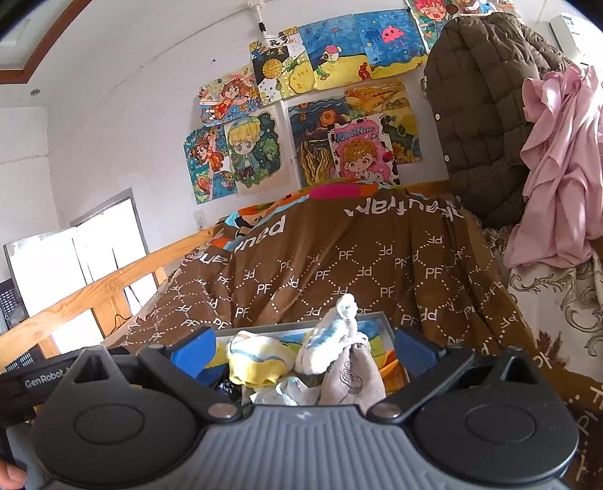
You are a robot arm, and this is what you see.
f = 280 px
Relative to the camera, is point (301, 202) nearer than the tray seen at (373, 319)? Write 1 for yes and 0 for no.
0
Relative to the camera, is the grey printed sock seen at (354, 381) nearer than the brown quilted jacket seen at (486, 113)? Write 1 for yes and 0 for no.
1
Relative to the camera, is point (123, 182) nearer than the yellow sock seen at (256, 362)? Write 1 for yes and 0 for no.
0
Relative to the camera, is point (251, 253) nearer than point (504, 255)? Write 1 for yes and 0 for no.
0
